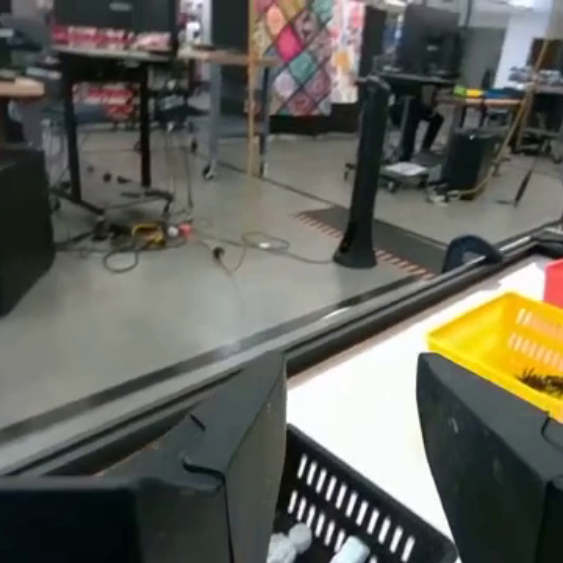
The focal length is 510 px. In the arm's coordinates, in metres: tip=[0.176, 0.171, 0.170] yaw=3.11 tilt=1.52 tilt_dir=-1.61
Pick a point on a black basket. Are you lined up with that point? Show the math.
Black basket: at (329, 498)
Where the gripper would land if it went straight down: below the picture
Offset right in the picture ≈ 0.013 m
Offset up in the picture ≈ 0.105 m
Picture right, in the arm's axes = (cos(yaw), sin(yaw)) = (cos(3.11), sin(3.11)) = (-1.000, 0.032)
Picture up, in the arm's axes = (-sin(yaw), cos(yaw)) = (-0.032, -1.000)
Move = offset right * picture right + offset up * picture up = 0.013 * (-1.000, 0.032) + 0.105 * (-0.032, -1.000) = (-0.016, -0.105) m
New position = tip + move = (0.176, 0.171) + (-0.016, -0.105) = (0.160, 0.066) m
Length of the move = sqrt((-0.016)^2 + (-0.105)^2) = 0.106 m
Lined up (within 0.02 m)? 0.106 >= 0.02, so no
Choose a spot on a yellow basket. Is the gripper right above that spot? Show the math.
Yellow basket: at (513, 337)
Where the gripper would land if it went straight down: below the picture
Offset right in the picture ≈ 0.194 m
Offset up in the picture ≈ 0.323 m
Picture right, in the arm's axes = (cos(yaw), sin(yaw)) = (cos(3.11), sin(3.11)) = (-1.000, 0.032)
Picture up, in the arm's axes = (-sin(yaw), cos(yaw)) = (-0.032, -1.000)
Move = offset right * picture right + offset up * picture up = 0.194 * (-1.000, 0.032) + 0.323 * (-0.032, -1.000) = (-0.204, -0.317) m
New position = tip + move = (0.176, 0.171) + (-0.204, -0.317) = (-0.028, -0.146) m
Length of the move = sqrt((-0.204)^2 + (-0.317)^2) = 0.377 m
Lined up (within 0.02 m)? 0.377 >= 0.02, so no
